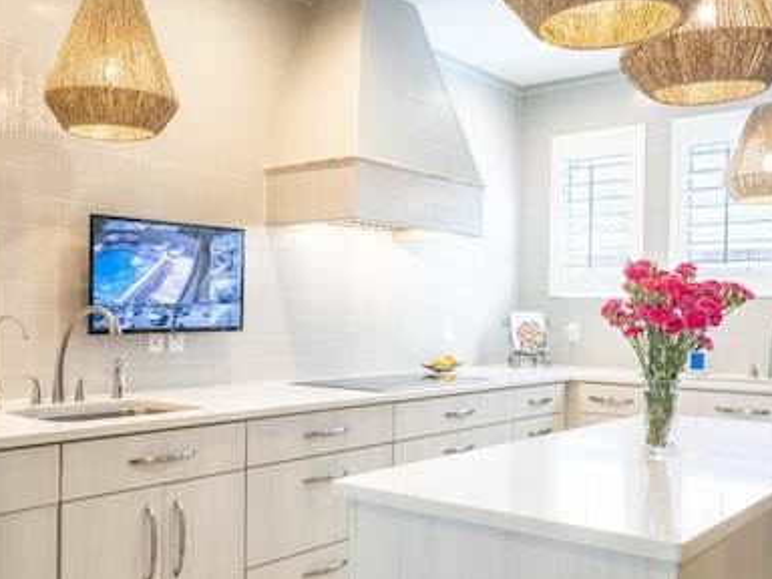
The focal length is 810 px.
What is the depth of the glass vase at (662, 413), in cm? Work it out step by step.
Edge pixels: (660, 379), (660, 456)
Actual size ~ 19.4 cm
Size in pixels = 456 - 379 = 77 px
Depth = focal length * actual size / size in pixels = 810 * 19.4 / 77 = 204.1 cm
